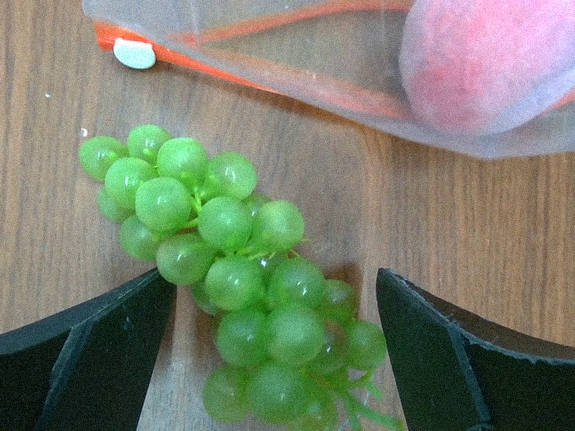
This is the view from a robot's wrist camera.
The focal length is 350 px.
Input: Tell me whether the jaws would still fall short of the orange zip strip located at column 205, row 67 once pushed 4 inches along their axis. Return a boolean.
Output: false
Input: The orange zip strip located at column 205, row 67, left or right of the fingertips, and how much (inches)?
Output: 1.2 inches left
